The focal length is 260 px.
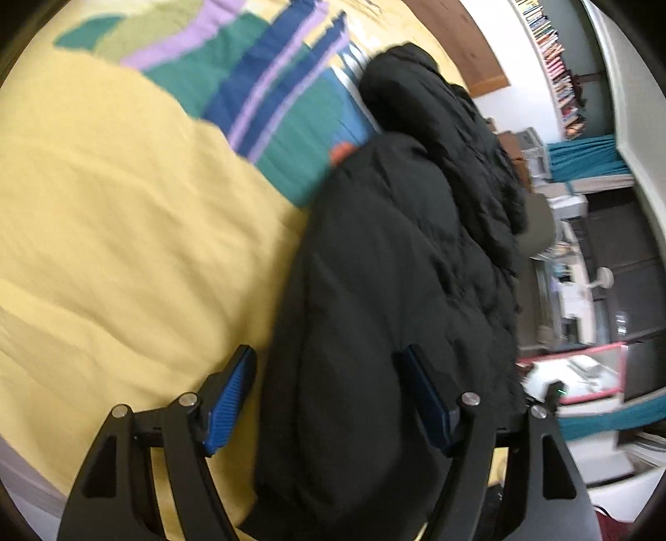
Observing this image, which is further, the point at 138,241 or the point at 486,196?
the point at 486,196

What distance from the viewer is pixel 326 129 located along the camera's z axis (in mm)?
180

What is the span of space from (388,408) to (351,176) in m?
0.127

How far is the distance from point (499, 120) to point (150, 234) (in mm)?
2470

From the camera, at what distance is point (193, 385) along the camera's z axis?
0.311ft

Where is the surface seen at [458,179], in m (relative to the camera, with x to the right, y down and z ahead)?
(0.128, -0.100, 0.220)

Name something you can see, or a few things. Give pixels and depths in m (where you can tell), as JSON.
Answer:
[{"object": "yellow bedspread", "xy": [125, 233], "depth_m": 0.081}, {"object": "black puffer jacket", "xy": [399, 266]}]

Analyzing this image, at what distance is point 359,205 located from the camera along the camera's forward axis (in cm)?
13.5

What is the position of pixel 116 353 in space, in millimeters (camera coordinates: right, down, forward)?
(-86, 30, 74)

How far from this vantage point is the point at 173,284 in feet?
0.318

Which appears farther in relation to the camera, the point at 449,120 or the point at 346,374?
the point at 449,120

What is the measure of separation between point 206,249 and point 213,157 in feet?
0.171

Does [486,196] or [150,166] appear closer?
[150,166]

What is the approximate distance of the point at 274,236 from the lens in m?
0.136

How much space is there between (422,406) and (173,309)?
11.0cm

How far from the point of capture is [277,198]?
0.143m

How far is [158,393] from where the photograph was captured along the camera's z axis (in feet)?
0.270

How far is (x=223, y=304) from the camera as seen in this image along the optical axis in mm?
112
